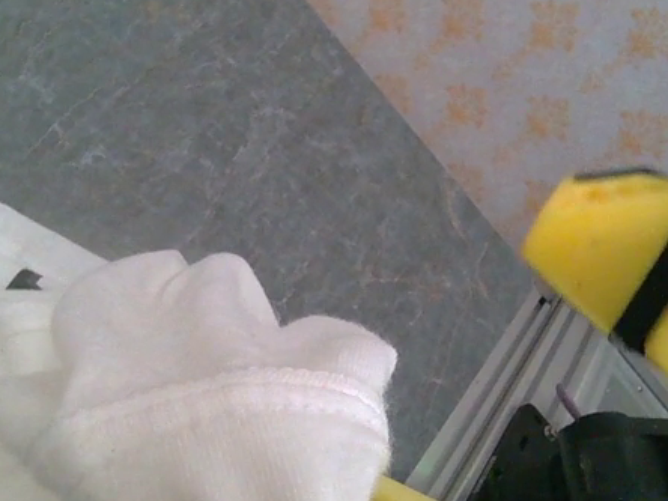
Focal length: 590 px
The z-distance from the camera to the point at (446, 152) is 72.8 cm.
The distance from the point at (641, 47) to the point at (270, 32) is 35.7 cm.
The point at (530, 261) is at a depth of 18.7 cm.
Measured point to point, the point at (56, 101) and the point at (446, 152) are 45.3 cm apart.
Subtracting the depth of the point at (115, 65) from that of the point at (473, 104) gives 21.2 cm.
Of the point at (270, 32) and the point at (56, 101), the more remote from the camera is the point at (270, 32).
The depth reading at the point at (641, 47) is 57.3 cm.
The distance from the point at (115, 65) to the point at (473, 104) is 39.4 cm.
